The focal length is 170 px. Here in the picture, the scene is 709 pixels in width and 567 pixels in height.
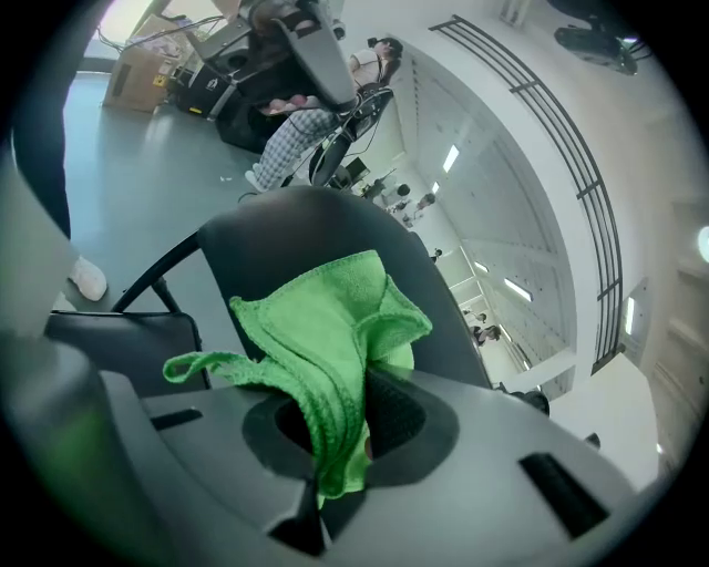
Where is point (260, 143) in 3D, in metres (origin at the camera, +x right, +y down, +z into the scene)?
(-0.958, -1.422, 1.296)

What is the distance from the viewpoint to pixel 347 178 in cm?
328.7

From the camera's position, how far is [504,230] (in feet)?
8.459

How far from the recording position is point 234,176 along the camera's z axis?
100.8cm

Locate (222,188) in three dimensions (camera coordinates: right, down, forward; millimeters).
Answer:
(-900, -633, 879)

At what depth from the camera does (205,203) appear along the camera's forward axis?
2.434ft

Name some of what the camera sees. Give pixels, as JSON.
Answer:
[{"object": "cloth", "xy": [334, 333]}]

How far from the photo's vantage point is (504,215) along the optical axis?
230.1cm

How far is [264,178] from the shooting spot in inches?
44.31

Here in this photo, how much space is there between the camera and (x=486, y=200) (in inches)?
103.02

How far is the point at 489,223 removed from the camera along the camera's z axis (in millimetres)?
3035
